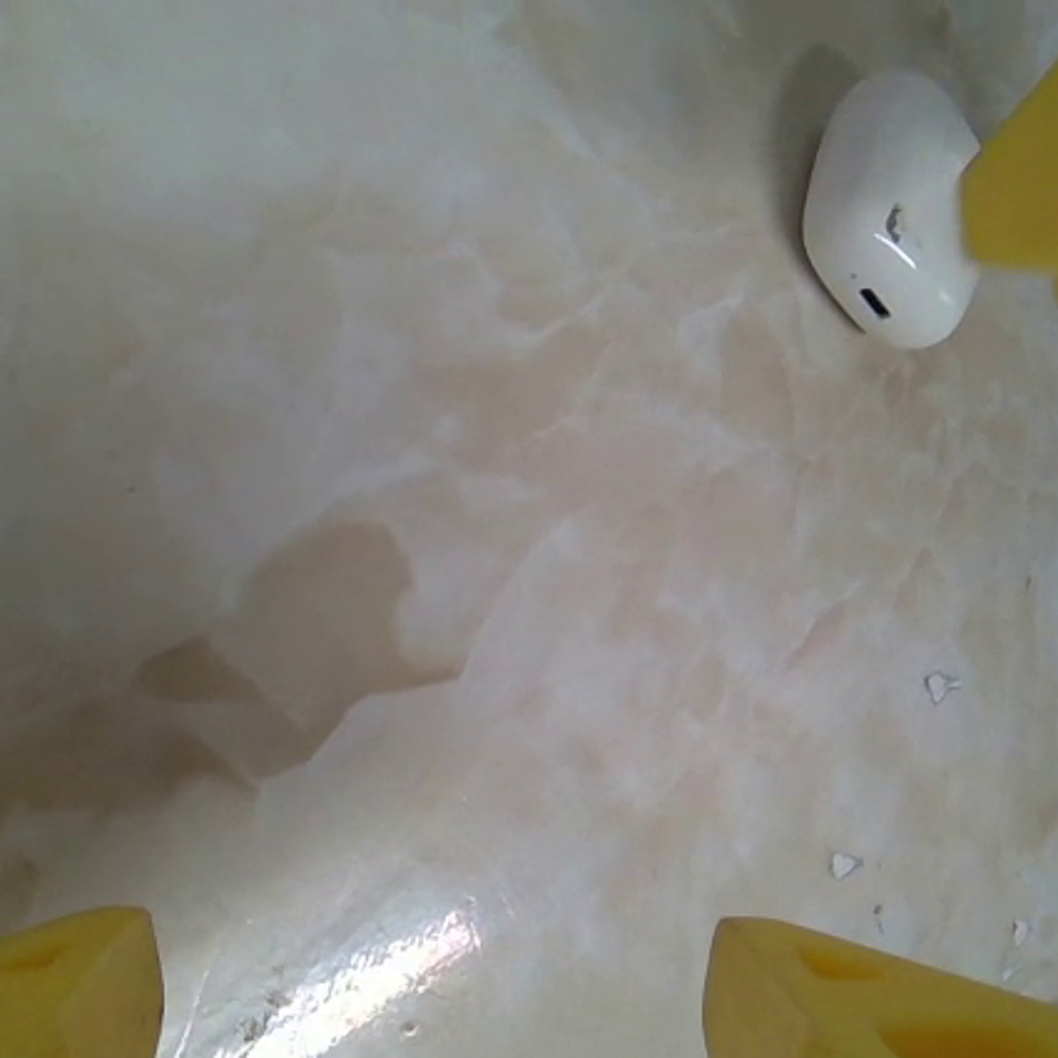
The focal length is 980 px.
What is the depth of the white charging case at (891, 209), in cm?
18.2
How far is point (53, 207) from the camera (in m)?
0.108
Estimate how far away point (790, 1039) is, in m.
0.073
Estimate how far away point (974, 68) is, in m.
0.237
